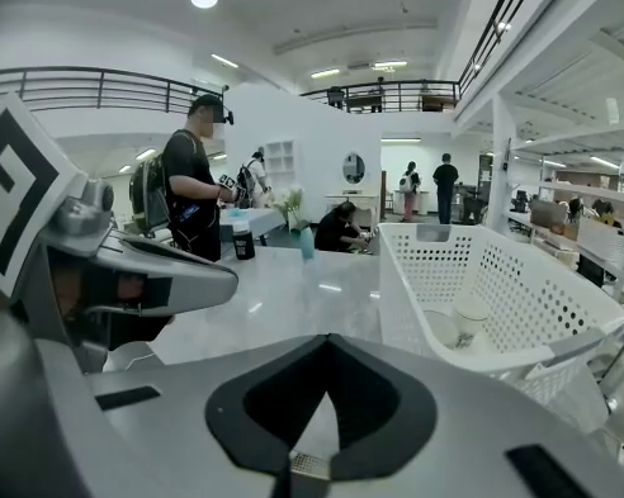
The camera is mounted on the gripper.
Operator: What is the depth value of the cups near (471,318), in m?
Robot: Close to 0.244 metres.
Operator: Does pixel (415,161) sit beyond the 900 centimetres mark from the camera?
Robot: no
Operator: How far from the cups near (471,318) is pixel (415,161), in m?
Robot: Looks like 5.390 metres.
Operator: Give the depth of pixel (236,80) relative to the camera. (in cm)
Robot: About 420.6 centimetres from the camera.
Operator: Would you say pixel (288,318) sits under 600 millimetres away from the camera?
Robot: yes
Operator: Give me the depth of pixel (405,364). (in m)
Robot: Its depth is about 0.069 metres.
